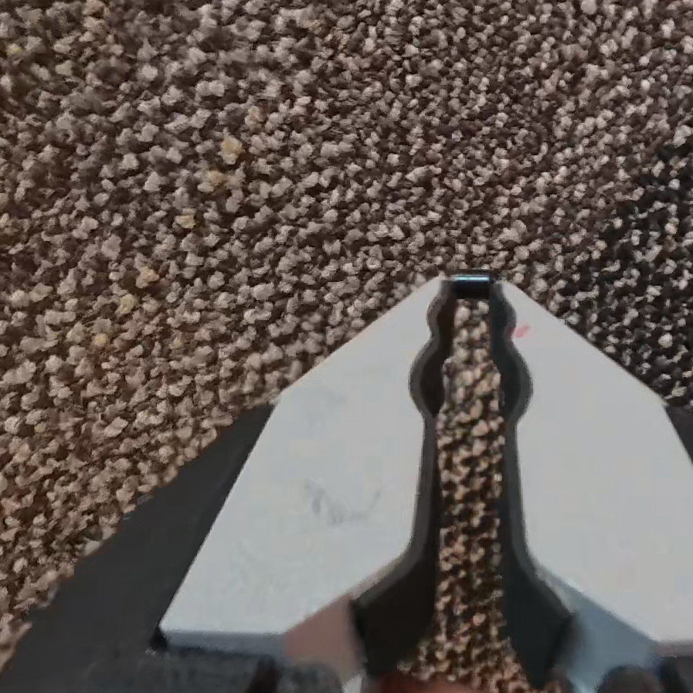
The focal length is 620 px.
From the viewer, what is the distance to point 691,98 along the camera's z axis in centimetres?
16.7

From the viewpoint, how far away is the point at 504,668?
8.34 inches

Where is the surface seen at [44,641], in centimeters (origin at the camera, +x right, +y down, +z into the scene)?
(-2.9, 3.0, 7.2)

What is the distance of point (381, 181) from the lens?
17.6cm

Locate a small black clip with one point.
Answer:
(469,284)

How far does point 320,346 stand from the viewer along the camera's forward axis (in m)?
0.187

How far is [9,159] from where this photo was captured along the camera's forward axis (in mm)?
177

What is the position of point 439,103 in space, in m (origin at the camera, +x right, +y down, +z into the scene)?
(0.028, -0.067, 0.171)

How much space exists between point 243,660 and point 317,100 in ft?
0.472

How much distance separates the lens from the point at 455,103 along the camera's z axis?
0.560 feet

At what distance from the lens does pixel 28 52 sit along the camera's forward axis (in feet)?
0.562

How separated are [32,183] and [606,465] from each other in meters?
0.160

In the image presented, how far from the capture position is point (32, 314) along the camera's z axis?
0.611ft
